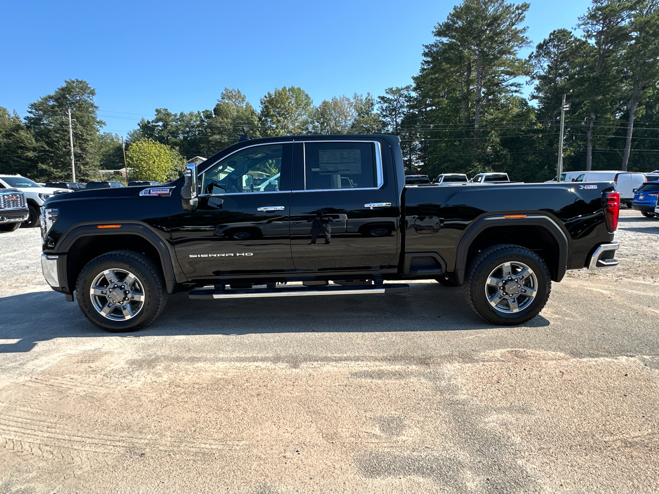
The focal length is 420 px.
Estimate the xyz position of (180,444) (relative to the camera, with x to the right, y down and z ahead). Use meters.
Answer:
(-0.92, 1.22, 2.58)

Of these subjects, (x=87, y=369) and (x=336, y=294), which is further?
(x=336, y=294)

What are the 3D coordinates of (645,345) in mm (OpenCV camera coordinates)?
(2996, 931, 3969)

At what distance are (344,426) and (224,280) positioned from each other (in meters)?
2.28

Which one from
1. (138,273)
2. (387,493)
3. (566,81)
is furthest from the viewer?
(566,81)

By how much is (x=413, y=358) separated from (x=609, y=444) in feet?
5.08

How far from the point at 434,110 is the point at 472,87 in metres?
5.97

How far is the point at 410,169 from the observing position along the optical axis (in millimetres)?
56125

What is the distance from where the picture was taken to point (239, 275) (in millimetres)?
4449

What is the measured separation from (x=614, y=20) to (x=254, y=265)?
5001cm

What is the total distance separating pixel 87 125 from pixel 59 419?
72.9 metres

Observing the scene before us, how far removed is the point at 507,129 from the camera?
46156mm

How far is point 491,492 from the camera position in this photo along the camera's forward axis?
2.14 metres

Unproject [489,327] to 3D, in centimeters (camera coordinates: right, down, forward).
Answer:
(173, 88, 453)

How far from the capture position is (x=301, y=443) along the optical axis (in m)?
2.57

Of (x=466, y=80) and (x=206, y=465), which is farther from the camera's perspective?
(x=466, y=80)

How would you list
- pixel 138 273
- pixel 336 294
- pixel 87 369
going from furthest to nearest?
pixel 336 294 > pixel 138 273 > pixel 87 369

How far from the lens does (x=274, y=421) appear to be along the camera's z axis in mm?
2799

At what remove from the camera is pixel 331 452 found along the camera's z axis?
2.48 m

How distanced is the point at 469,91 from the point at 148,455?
51.8m

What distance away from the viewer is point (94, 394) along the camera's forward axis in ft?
10.5

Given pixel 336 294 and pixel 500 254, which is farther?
pixel 336 294

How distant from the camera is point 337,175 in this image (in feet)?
14.6
